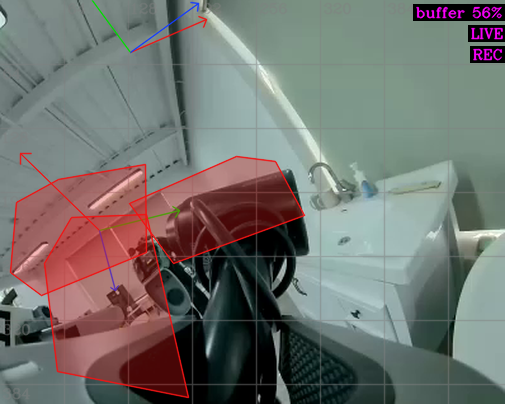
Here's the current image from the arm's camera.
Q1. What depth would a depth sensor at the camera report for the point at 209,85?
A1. 165.8 cm

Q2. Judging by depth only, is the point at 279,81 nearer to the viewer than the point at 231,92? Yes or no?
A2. yes

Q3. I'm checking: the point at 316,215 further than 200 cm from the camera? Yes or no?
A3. no

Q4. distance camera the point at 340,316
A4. 69.7 cm

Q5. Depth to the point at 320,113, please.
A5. 103.3 cm

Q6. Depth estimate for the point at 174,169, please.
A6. 389.8 cm

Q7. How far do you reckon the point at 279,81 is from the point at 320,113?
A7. 36.6 cm

